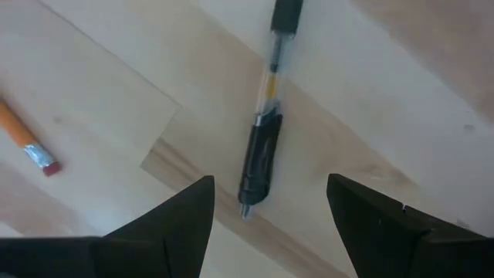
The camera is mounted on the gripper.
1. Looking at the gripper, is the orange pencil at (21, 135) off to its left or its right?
The answer is left.
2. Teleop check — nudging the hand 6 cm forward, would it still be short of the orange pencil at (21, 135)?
no
